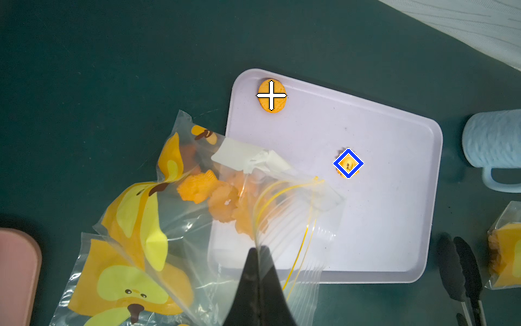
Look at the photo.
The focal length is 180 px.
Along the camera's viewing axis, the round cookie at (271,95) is 252 millimetres out.
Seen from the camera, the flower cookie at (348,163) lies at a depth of 286 millimetres.
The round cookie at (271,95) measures 41 millimetres across.
